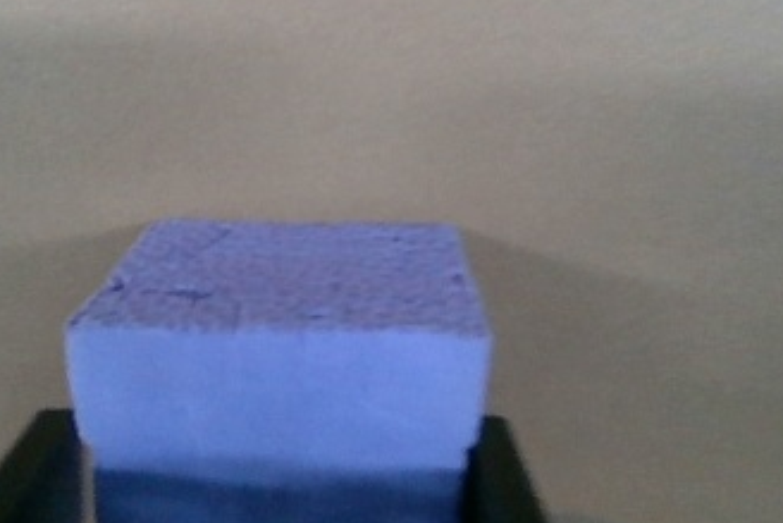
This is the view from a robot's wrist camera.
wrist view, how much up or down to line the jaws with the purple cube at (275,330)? up: 1.5 inches
